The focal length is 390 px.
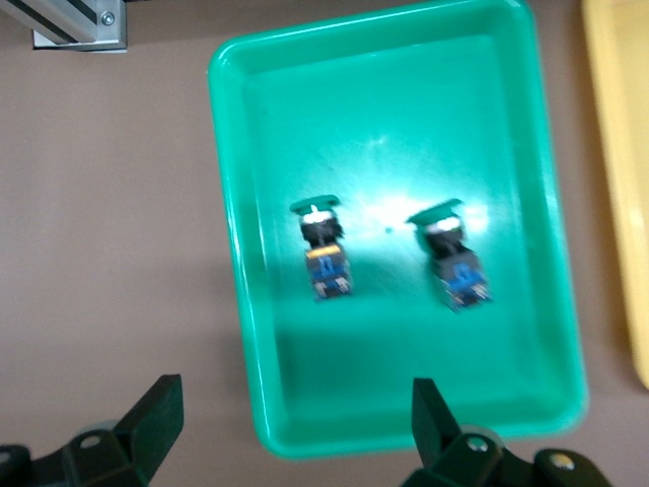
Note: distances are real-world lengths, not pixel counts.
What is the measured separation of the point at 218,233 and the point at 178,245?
36 mm

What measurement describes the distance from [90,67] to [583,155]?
420 mm

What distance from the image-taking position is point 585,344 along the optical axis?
1.011 ft

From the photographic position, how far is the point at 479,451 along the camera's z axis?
10.0 centimetres

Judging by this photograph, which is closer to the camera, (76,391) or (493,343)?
(493,343)

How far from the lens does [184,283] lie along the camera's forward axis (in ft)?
1.100

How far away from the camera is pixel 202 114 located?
33.3 cm

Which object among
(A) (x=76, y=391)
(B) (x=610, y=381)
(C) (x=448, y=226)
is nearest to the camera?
(C) (x=448, y=226)

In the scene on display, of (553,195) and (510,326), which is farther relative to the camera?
(510,326)

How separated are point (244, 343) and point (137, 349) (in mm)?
106

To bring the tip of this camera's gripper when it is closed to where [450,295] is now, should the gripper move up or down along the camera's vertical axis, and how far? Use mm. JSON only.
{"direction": "up", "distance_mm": 23}

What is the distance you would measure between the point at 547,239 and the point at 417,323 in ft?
0.385

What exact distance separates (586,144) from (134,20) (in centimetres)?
39.1

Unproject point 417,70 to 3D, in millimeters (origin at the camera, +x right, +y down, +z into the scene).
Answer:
(73, -142, 318)

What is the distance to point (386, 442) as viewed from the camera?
0.300 metres

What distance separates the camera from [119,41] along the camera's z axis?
12.94 inches

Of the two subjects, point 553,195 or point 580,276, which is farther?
point 580,276

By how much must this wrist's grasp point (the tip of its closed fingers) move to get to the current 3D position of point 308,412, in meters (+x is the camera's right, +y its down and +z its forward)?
(-0.005, 0.080, 0.163)

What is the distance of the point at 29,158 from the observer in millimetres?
346

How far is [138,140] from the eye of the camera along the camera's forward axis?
33.8cm

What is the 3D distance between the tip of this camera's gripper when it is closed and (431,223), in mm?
172

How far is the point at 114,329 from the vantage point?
34.1cm

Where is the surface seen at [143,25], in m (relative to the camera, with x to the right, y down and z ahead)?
(-0.159, -0.190, 0.337)

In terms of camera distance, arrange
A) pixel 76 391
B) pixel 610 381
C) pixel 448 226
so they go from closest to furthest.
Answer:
1. pixel 448 226
2. pixel 610 381
3. pixel 76 391

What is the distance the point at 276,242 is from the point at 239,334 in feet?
0.273

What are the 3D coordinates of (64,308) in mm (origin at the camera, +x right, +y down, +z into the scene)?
(-233, 57, 345)

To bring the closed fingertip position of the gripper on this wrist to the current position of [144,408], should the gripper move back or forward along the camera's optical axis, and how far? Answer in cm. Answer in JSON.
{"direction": "back", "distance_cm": 4.0}
